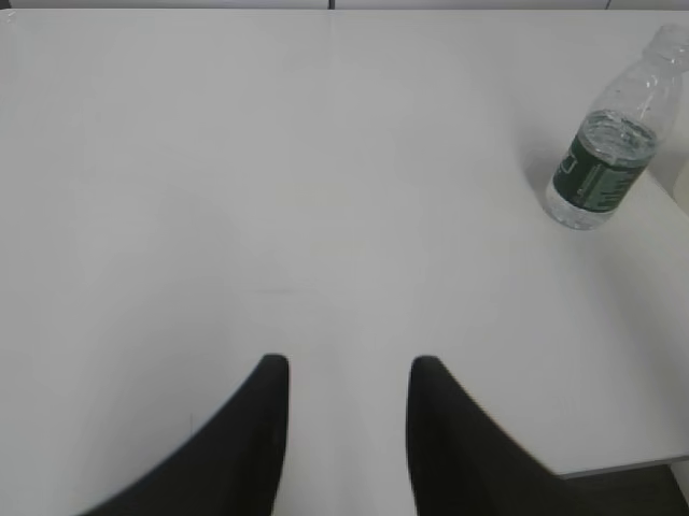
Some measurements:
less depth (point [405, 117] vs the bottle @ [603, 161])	the bottle @ [603, 161]
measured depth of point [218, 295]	39.6 cm
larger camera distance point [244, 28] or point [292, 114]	point [244, 28]
